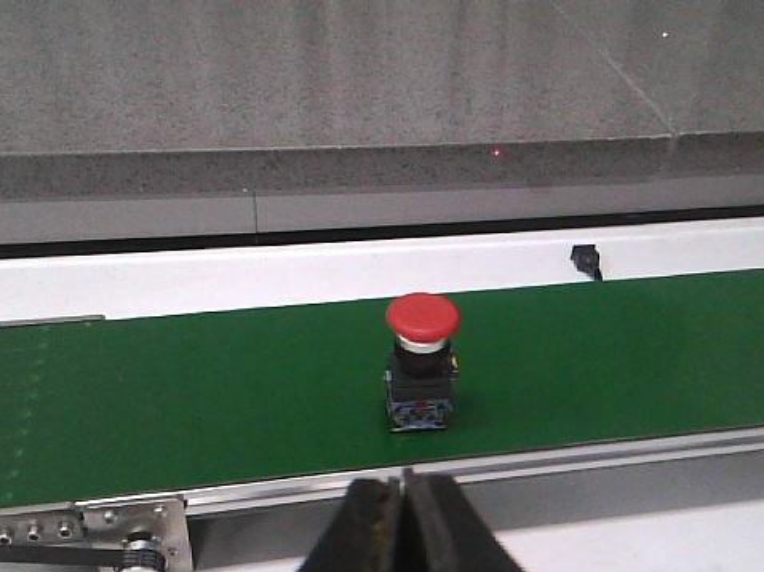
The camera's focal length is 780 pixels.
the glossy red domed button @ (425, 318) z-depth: 16.1 inches
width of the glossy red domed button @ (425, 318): 1.5 inches
